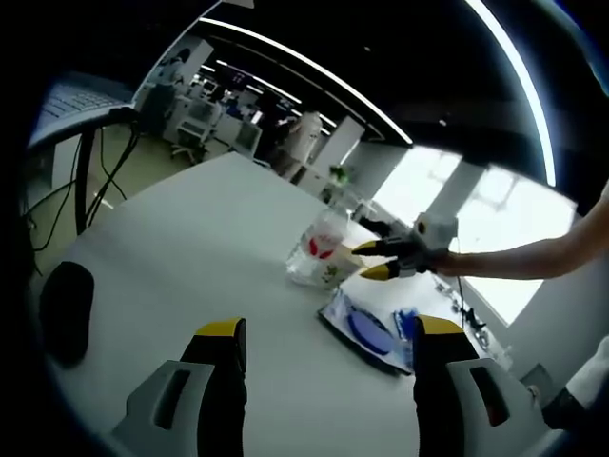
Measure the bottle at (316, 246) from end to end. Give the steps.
Physical span ≈ 15.6 cm
Edges: (299, 283), (337, 204)
Span in pixels = √((337 − 299)² + (283 − 204)²) = 88 px
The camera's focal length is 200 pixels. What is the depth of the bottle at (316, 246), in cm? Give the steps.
Depth = focal length × physical span ÷ span in pixels = 200 × 15.6 ÷ 88 = 35.5 cm
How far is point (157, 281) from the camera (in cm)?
16.7
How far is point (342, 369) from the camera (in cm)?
23.1
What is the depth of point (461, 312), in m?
1.062
